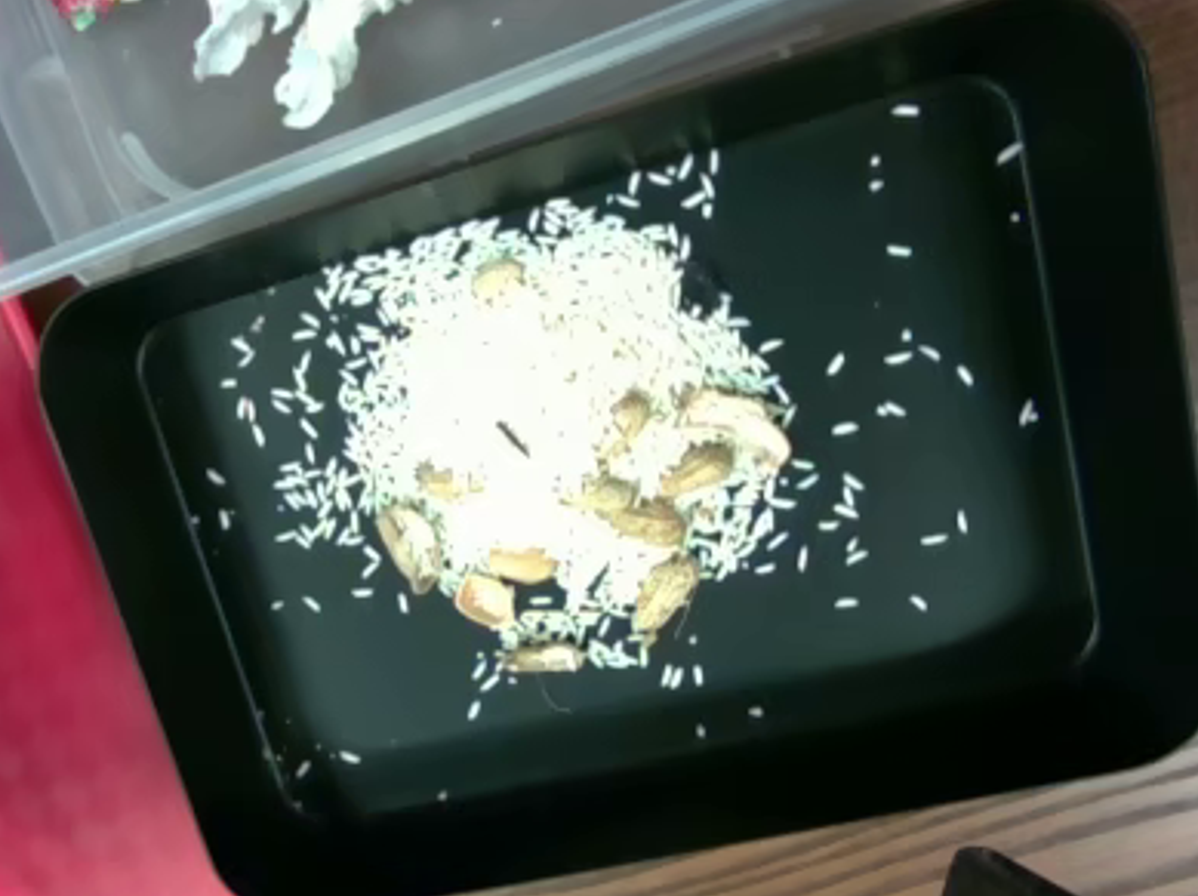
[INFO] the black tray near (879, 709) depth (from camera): 29 centimeters
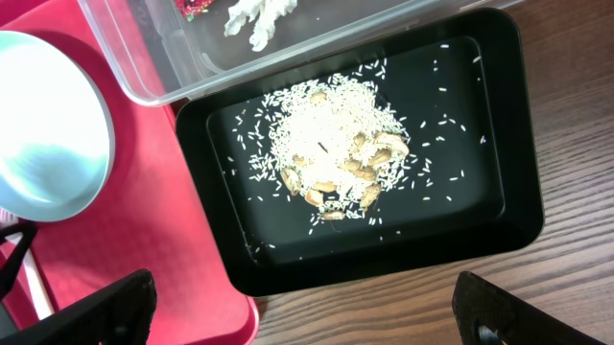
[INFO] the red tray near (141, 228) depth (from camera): 33 centimeters
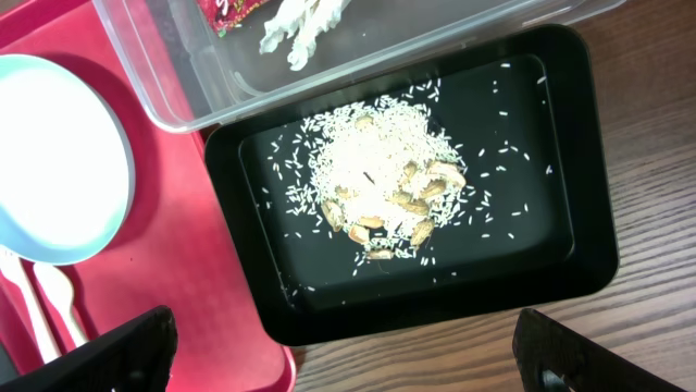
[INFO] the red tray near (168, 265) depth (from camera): 33 centimeters
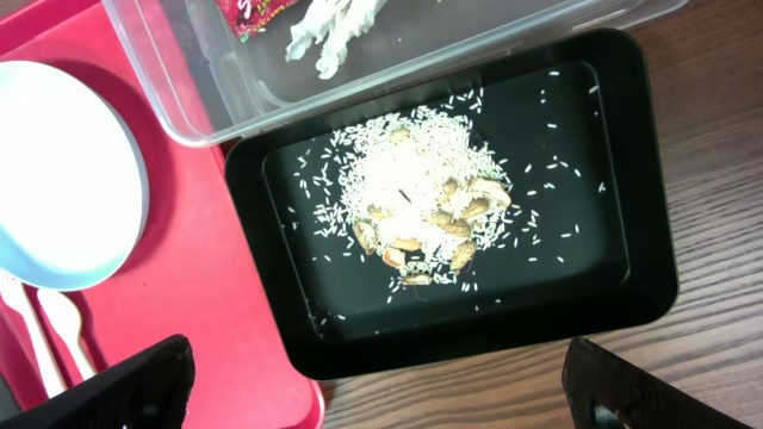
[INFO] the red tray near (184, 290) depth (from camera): 33 centimeters
